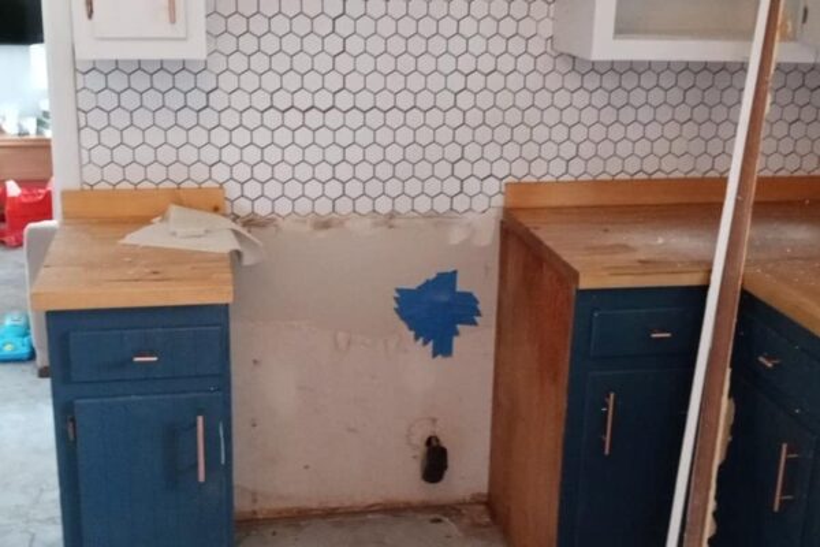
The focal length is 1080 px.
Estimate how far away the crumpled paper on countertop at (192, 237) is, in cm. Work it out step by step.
Edges: (126, 235), (261, 258)
Physical size ~ 30.8 cm
Size in the image = sqrt((261 - 126)**2 + (258 - 235)**2) = 137 px
Depth = focal length * physical size / size in the image = 1080 * 30.8 / 137 = 242.8 cm
